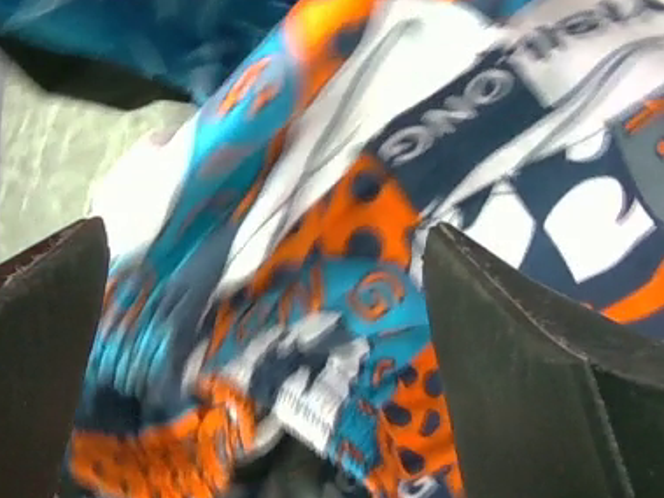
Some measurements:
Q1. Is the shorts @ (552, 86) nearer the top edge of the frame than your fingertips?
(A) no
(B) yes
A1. (B) yes

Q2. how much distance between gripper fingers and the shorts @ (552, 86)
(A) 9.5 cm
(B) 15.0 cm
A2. (A) 9.5 cm

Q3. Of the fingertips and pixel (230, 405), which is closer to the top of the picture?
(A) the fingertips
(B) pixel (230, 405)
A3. (A) the fingertips

